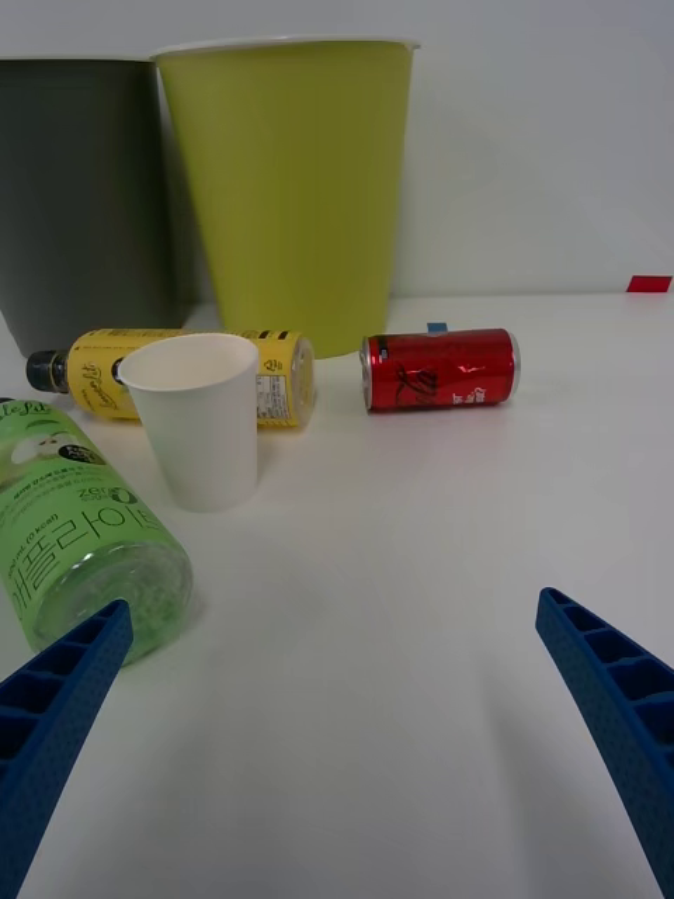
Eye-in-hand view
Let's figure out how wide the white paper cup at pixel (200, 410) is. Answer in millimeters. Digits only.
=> 58
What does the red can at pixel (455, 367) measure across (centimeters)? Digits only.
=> 4.9
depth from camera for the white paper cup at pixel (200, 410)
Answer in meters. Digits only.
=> 0.265
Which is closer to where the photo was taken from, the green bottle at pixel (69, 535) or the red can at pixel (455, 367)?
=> green bottle
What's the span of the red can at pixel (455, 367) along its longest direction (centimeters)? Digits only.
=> 10.6
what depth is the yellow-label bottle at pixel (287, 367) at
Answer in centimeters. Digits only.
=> 34.6
